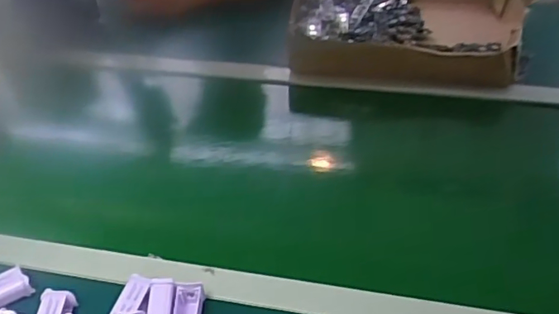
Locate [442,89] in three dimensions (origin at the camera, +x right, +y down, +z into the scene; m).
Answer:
(0.264, -0.109, 0.924)

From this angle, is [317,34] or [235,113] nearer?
[317,34]

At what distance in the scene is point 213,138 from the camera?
1.452 m

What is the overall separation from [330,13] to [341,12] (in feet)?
0.067

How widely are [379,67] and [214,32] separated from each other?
402 mm

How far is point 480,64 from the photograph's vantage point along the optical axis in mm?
883

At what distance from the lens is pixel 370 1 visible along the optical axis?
39.62 inches

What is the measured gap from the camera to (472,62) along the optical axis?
88.1cm

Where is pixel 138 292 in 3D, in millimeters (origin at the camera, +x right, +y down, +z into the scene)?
(-153, 146, 602)

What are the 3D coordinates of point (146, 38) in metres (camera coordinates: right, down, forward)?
(-0.285, -0.254, 1.195)

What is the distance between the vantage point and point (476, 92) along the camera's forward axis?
0.910 metres

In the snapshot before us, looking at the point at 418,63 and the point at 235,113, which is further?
the point at 235,113

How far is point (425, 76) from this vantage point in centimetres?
92.0

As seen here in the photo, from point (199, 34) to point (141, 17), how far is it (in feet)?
0.412

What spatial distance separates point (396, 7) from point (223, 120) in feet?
1.893

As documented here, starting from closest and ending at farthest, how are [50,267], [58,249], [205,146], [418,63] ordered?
[50,267], [58,249], [418,63], [205,146]

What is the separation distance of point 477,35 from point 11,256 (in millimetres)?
841

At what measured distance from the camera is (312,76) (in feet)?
3.129

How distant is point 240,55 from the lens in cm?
117.9

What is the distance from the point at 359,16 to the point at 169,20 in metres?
0.419

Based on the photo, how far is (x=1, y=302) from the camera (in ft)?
1.991

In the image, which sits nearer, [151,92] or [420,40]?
[420,40]

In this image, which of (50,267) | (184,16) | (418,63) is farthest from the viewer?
(184,16)
